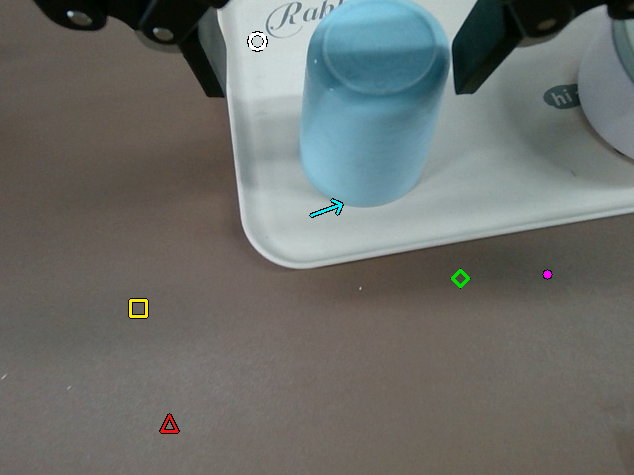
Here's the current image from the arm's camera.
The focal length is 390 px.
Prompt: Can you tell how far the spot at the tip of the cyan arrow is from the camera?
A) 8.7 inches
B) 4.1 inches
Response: A

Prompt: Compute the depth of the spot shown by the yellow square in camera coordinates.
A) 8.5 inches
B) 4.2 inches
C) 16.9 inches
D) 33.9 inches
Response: A

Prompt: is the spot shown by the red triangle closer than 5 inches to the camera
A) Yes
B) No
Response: B

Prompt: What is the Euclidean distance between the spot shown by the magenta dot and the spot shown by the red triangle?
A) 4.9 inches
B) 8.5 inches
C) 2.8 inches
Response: B

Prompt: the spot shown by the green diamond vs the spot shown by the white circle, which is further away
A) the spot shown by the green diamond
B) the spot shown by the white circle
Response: B

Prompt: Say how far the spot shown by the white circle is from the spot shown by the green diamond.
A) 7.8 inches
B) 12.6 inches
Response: A

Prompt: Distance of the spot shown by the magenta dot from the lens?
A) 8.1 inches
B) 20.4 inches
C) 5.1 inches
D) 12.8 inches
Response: A

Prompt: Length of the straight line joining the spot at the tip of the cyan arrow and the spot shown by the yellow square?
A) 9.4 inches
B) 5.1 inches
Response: B

